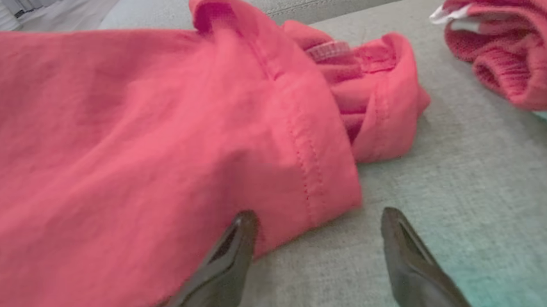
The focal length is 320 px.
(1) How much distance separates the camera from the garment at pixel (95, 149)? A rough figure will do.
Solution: It's 0.12 meters away.
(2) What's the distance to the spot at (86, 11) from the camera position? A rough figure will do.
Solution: 2.54 meters or so.
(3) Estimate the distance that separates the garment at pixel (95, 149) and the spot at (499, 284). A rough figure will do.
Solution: Looks like 0.14 meters.
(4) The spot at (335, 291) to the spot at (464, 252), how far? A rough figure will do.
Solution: 0.04 meters or so.
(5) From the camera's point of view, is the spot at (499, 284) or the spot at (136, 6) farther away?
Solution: My answer is the spot at (136, 6).
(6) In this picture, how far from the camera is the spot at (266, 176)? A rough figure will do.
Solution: The depth is 0.11 meters.
